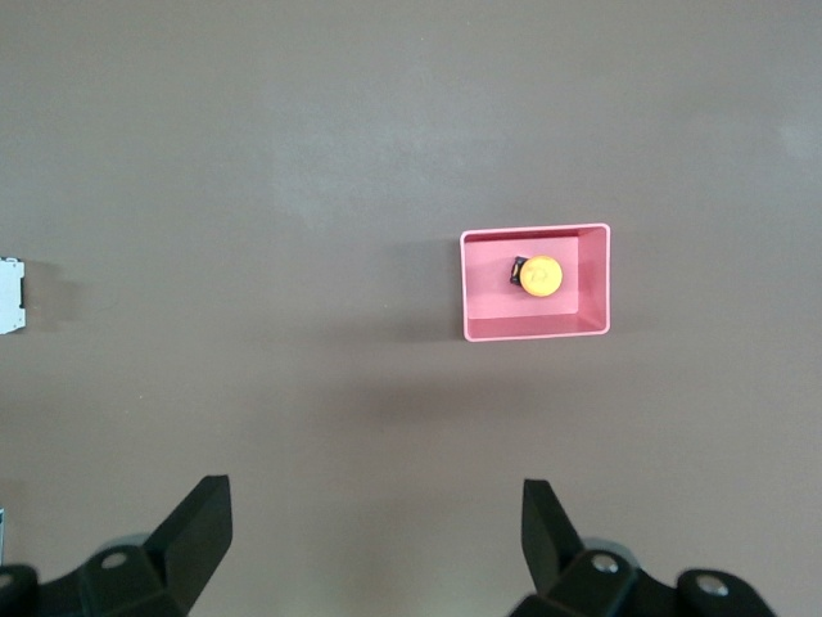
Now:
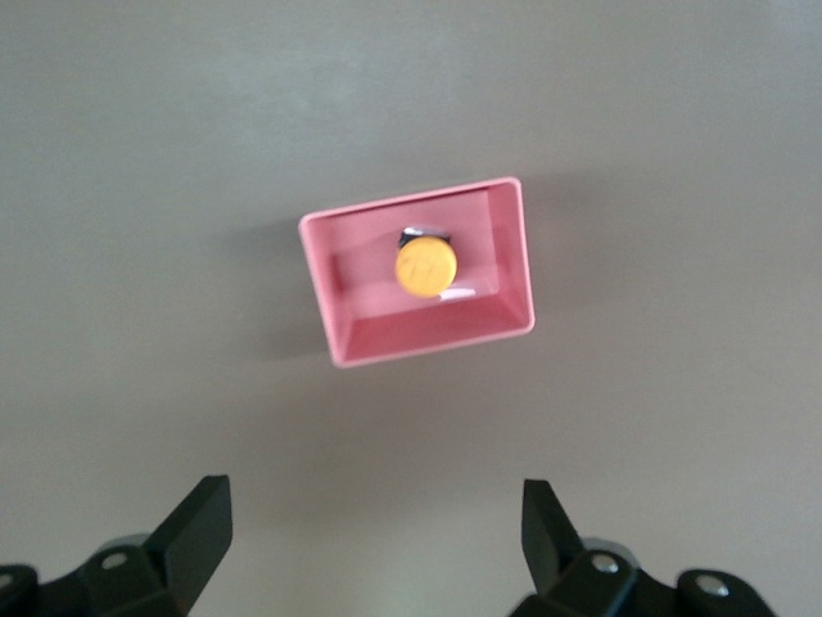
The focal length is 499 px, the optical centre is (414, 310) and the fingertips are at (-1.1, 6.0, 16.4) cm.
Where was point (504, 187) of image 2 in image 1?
[598, 229]
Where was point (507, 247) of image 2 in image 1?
[592, 276]
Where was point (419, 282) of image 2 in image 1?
[536, 285]
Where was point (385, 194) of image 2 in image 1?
[514, 226]
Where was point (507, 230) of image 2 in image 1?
[594, 263]
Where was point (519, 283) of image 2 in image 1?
[600, 299]
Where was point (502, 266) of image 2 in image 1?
[584, 291]
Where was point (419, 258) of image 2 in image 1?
[538, 268]
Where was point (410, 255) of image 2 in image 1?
[532, 265]
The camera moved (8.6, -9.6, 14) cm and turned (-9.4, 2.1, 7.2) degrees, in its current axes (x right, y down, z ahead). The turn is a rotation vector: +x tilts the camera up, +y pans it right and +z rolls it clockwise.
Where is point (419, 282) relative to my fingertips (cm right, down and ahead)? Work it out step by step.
Same point in image 1: (536, 285)
Lens distortion: small
Corrected for the turn = (536, 285) rotated by (9.4, -2.1, -7.2) degrees = (510, 188)
Shift in y = 188 - 282 = -94 px
Pixels from centre = 188 - 310 = -122 px
Depth = (focal length * move down - pixels from centre * move ahead) / shift = (499 * (-9.6) - (-122) * 14) / (-94) = (-4790.4 - (-1708)) / (-94) = -3082.4 / (-94) = 32.8 cm
Right of the camera = (x - centre x) * depth / focal length = (419 - 414) * 32.8 / 499 = 0.3 cm
Down from the camera = (y - centre y) * depth / focal length = (282 - 310) * 32.8 / 499 = -1.8 cm
Offset = (right, down, depth) - fingertips = (0.3, -1.8, 32.8) - (-1.1, 6.0, 16.4) = (1.4, -7.8, 16.4) cm
Would closing now pinch that exact spot? no
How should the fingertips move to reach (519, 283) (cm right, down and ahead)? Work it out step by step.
Same point in image 1: (600, 299)
Lens distortion: small
Corrected for the turn = (600, 299) rotated by (9.4, -2.1, -7.2) degrees = (575, 194)
Shift in y = 194 - 283 = -89 px
Pixels from centre = 194 - 310 = -116 px
Depth = (focal length * move down - pixels from centre * move ahead) / shift = (499 * (-9.6) - (-116) * 14) / (-89) = (-4790.4 - (-1624)) / (-89) = -3166.4 / (-89) = 35.6 cm
Right of the camera = (x - centre x) * depth / focal length = (519 - 414) * 35.6 / 499 = 7.5 cm
Down from the camera = (y - centre y) * depth / focal length = (283 - 310) * 35.6 / 499 = -1.9 cm
Offset = (right, down, depth) - fingertips = (7.5, -1.9, 35.6) - (-1.1, 6.0, 16.4) = (8.6, -7.9, 19.2) cm
Would closing now pinch that exact spot? no
